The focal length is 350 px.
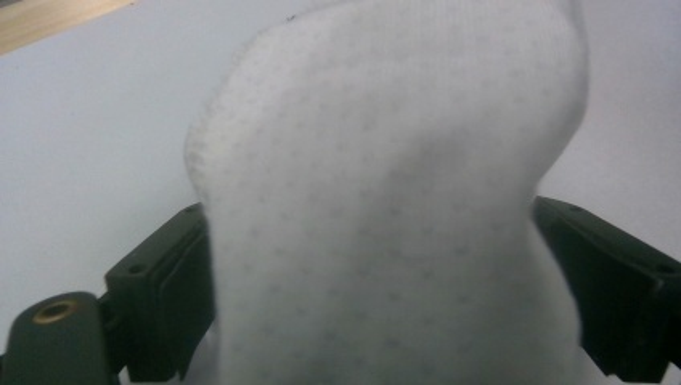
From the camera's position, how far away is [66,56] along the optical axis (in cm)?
20.1

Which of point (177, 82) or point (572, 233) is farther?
point (177, 82)

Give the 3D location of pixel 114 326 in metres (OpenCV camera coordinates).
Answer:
(-0.039, 0.023, 0.059)

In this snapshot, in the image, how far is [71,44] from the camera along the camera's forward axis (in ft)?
0.676

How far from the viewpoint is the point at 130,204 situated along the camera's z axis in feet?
0.495

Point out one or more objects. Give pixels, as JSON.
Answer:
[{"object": "cloth", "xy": [386, 199]}]

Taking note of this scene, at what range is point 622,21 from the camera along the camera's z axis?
0.225 meters

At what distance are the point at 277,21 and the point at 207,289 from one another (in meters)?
0.193

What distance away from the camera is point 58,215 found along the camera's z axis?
0.148 metres

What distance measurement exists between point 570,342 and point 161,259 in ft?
0.292

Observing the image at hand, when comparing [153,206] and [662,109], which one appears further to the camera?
[662,109]

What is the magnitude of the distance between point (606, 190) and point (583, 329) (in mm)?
108

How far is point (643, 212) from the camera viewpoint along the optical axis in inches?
5.95

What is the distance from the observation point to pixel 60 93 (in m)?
0.185

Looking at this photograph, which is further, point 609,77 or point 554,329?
point 609,77

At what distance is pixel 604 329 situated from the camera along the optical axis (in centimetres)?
7.1

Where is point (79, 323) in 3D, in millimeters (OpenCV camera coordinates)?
(-40, 20, 53)

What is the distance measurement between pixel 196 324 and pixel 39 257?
10.9cm
